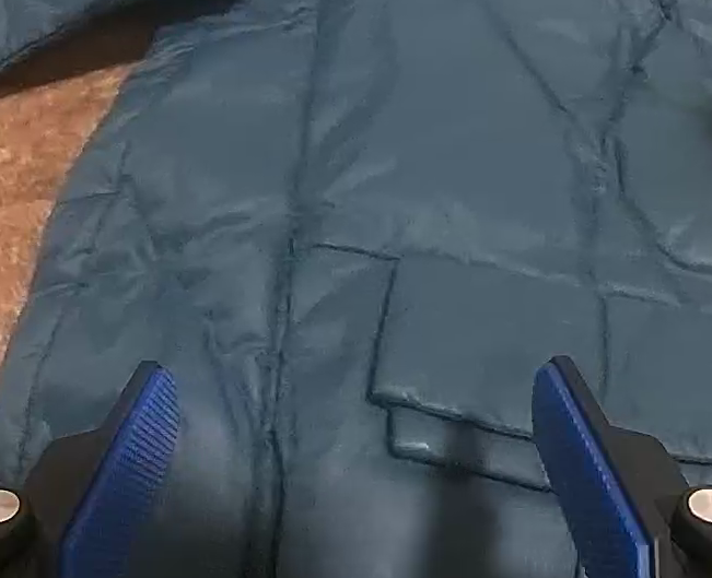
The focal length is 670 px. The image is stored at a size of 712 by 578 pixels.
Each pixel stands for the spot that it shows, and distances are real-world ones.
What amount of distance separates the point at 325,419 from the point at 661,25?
0.212m

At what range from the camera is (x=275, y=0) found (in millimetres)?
223

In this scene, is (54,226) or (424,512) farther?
(54,226)

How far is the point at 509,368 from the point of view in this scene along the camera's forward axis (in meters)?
0.160

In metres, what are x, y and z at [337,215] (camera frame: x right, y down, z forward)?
(-0.005, -0.020, 0.183)

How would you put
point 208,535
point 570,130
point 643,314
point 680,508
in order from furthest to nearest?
point 570,130 > point 643,314 > point 208,535 > point 680,508

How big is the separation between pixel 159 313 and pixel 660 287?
0.139 meters

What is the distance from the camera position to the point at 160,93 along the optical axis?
19.7 cm

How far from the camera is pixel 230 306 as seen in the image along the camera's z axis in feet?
0.562

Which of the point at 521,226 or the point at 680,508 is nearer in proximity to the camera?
the point at 680,508

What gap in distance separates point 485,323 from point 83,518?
112 millimetres

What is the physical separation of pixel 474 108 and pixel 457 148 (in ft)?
0.058

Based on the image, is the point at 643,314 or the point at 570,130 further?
the point at 570,130

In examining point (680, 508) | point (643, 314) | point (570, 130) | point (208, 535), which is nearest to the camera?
point (680, 508)

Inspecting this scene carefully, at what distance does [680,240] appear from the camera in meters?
0.191

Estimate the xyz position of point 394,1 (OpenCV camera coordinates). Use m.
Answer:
(0.014, -0.100, 0.221)

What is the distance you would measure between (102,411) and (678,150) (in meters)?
0.196

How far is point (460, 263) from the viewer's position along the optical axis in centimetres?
17.7

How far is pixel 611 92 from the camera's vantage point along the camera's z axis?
218 millimetres

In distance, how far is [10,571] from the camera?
0.224 feet

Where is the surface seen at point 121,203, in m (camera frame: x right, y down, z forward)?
(-0.066, -0.023, 0.182)

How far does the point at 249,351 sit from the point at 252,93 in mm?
83

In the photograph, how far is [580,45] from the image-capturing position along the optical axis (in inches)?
8.91
